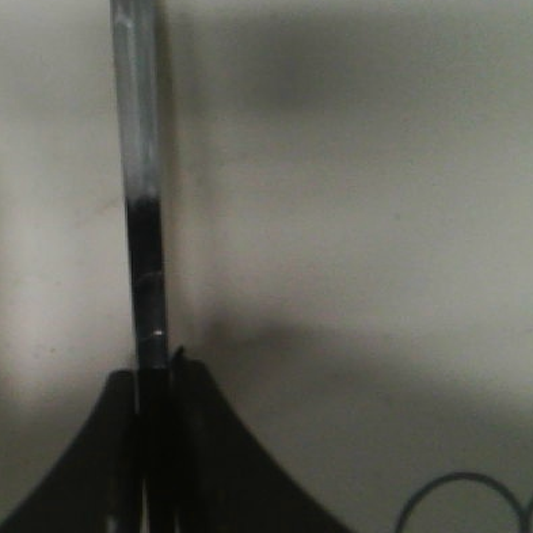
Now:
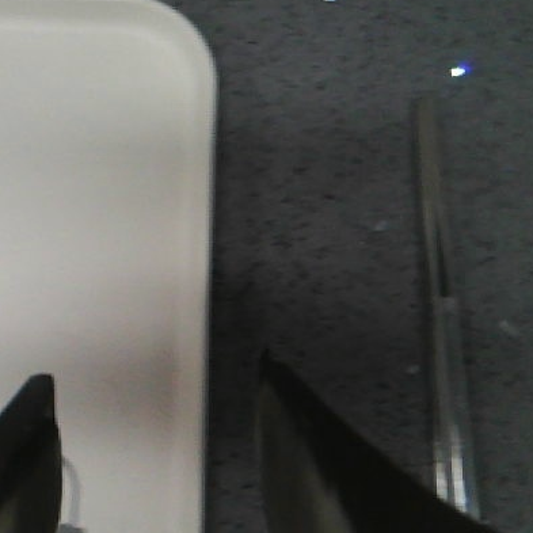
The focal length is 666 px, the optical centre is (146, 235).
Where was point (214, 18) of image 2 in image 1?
out of view
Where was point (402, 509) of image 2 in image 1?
on the gripper
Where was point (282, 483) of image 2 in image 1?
on the gripper
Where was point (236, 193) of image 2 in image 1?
out of view
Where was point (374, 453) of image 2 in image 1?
on the gripper
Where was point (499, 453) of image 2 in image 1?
out of view
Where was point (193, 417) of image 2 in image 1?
out of view
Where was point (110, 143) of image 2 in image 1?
out of view
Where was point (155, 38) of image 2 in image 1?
out of view
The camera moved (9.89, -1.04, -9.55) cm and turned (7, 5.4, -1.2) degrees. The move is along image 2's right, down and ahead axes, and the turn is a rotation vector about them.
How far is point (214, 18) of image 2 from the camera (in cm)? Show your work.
Match in image 1: out of view, so can't triangulate
Depth ≈ 25.7 cm
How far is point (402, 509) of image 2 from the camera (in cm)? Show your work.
Match in image 1: it moves with the camera, so can't triangulate
Depth ≈ 7.1 cm
